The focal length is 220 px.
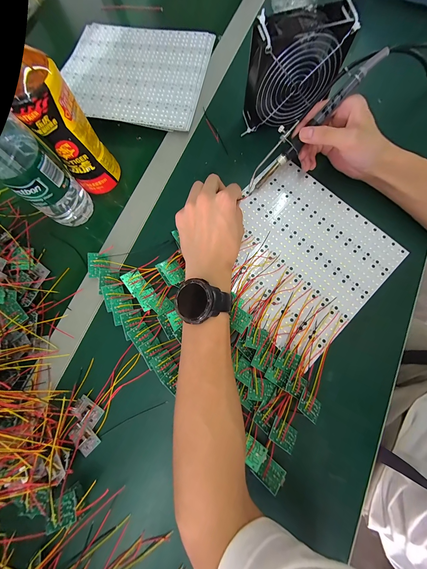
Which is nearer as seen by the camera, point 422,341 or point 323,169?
point 323,169

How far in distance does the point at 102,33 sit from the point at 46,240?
1.388ft

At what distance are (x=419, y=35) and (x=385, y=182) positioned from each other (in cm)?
39.1

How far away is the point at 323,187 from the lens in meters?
0.343

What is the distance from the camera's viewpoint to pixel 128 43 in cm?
41.9

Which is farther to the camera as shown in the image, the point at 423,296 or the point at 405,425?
the point at 423,296

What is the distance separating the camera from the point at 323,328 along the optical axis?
0.987ft

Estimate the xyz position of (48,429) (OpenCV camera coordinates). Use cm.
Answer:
(-20.0, 17.6, 27.1)

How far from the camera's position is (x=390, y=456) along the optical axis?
345 millimetres

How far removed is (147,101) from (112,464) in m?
0.536

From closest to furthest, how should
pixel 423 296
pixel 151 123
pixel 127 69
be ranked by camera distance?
pixel 151 123 → pixel 127 69 → pixel 423 296

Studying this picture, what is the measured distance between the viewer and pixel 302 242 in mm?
327

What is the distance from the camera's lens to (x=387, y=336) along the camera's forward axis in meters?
0.332

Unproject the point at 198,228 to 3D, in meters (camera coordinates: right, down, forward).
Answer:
(-0.018, -0.067, 0.265)

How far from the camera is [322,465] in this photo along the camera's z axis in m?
0.272

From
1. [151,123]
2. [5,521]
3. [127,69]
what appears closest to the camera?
[5,521]

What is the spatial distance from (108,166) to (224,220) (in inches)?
8.42

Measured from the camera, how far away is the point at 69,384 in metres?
0.291

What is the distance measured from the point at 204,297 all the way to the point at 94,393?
201mm

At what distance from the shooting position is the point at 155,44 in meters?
0.414

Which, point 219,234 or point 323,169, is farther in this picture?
point 323,169

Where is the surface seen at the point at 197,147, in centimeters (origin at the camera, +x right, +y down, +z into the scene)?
(-2.5, -21.9, 35.7)

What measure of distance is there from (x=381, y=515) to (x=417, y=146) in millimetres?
704
